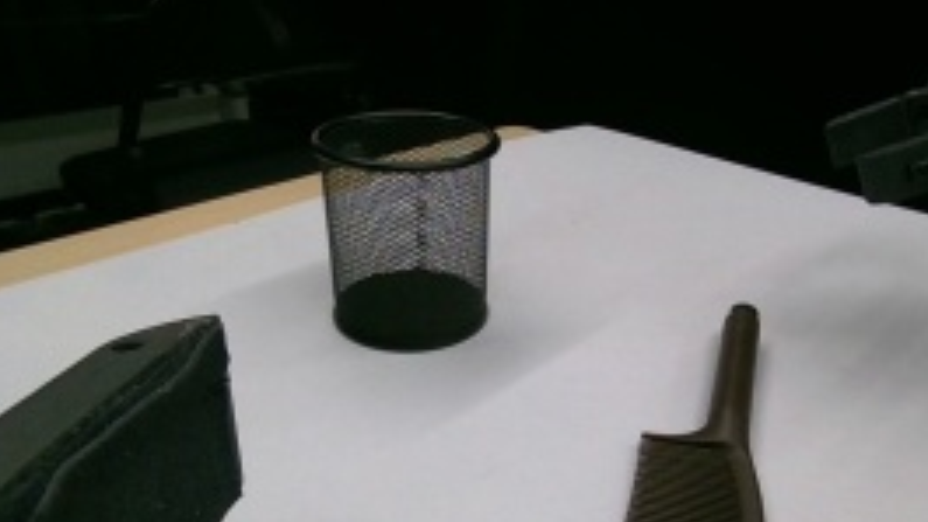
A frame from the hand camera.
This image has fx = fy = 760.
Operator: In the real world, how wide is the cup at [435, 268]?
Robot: approximately 75 millimeters
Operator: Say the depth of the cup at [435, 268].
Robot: approximately 367 millimeters
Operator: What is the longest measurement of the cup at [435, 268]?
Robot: approximately 126 millimeters
